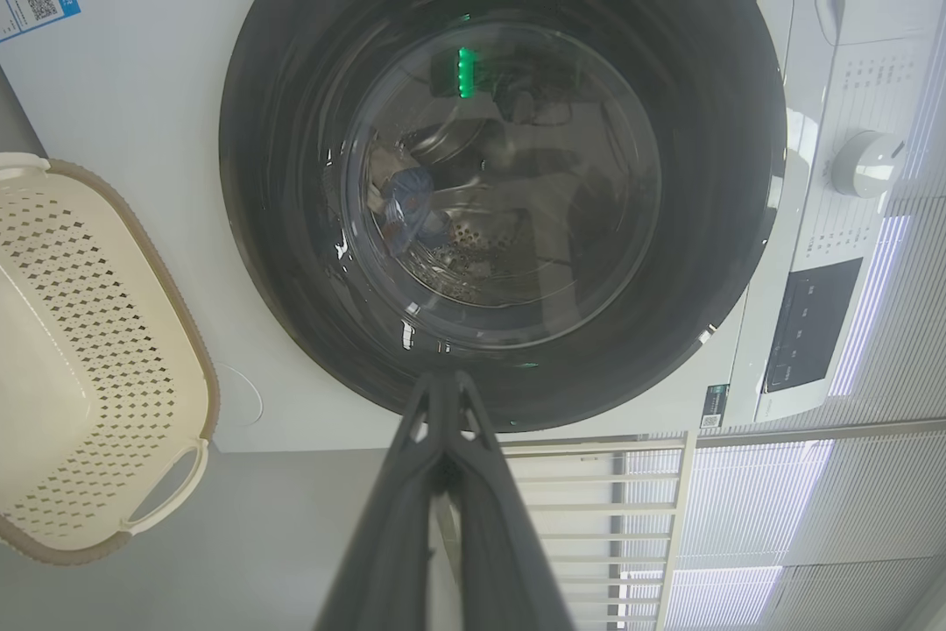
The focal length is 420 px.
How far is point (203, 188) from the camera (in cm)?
40.7
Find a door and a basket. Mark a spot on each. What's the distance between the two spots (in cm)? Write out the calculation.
Door: at (289, 262), depth ≈ 39.8 cm
Basket: at (28, 350), depth ≈ 39.2 cm
Difference across the image ≈ 27.3 cm
Depth difference = 39.8 − 39.2 = 0.6 cm
Total distance = √(difference across the image² + depth difference²) = √(27.3² + 0.6²) = 27.3 cm
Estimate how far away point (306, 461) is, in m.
0.865
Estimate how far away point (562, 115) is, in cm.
38.1
